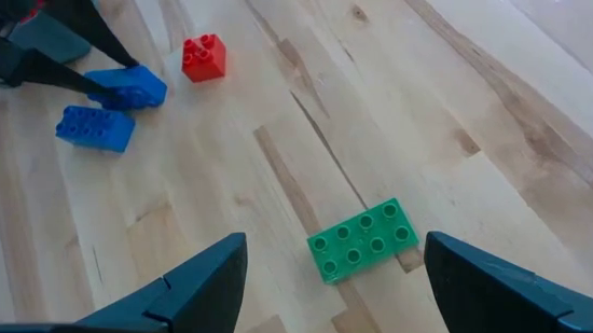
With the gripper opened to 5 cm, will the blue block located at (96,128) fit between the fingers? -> yes
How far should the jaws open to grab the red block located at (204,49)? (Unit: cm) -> 3.5 cm
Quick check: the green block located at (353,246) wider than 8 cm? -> no
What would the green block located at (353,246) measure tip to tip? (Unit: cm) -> 6.2 cm
